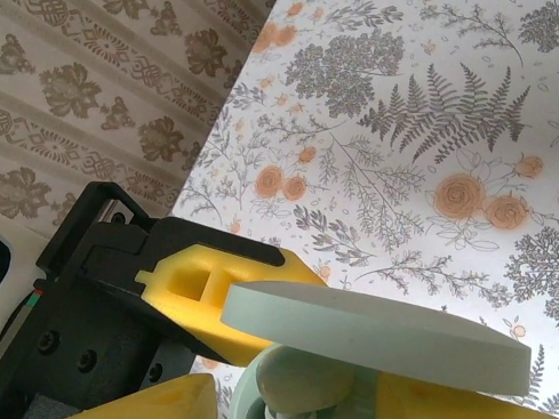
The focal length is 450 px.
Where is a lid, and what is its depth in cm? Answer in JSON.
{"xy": [380, 333], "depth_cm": 6.9}
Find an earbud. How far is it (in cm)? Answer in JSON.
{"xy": [301, 383], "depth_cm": 9.6}
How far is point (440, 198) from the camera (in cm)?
38.2
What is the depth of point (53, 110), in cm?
53.8
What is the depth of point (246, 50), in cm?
69.0
